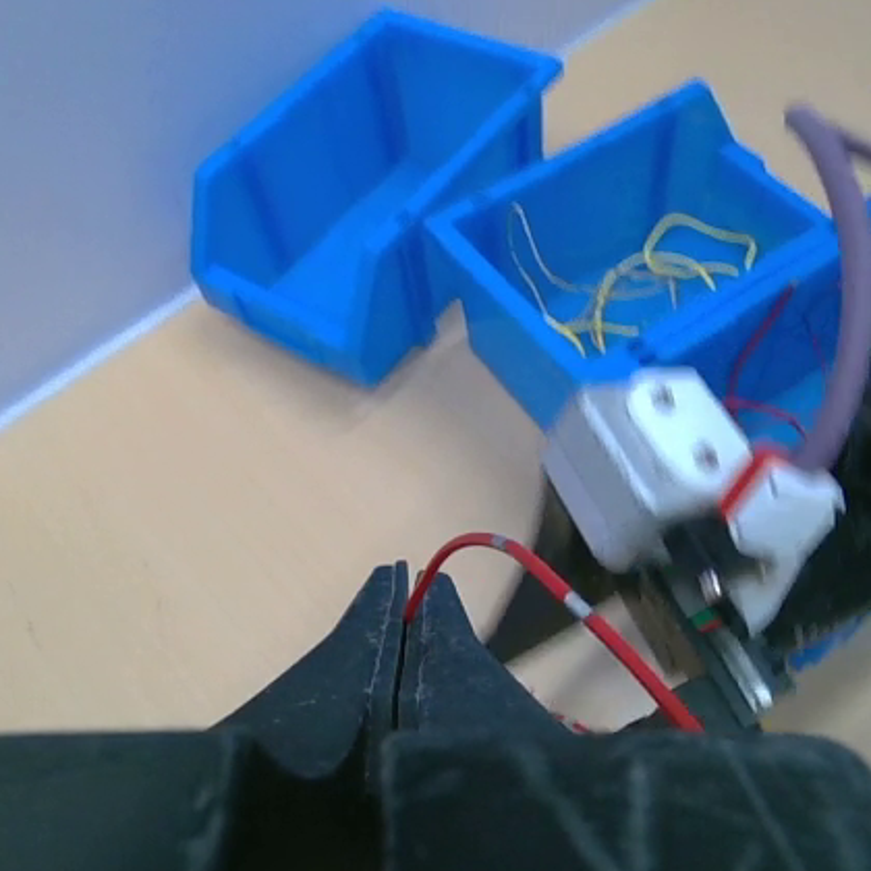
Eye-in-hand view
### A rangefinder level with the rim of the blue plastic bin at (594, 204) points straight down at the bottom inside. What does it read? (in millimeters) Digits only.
106

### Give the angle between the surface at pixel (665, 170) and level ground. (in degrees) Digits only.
88

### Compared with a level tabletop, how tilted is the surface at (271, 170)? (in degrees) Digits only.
87

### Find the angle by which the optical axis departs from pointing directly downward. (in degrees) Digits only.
35

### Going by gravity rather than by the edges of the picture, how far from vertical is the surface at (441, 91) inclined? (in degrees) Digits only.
7

